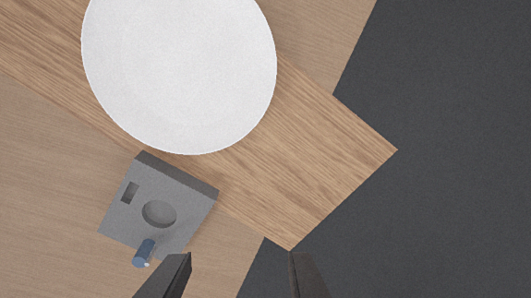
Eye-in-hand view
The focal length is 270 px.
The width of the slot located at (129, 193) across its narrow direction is 1.4 centimeters.
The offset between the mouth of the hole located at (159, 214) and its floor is 1.0 centimeters.
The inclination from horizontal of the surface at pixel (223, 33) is 0 degrees.
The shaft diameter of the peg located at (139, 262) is 2.1 centimeters.
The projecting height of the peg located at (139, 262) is 3.5 centimeters.
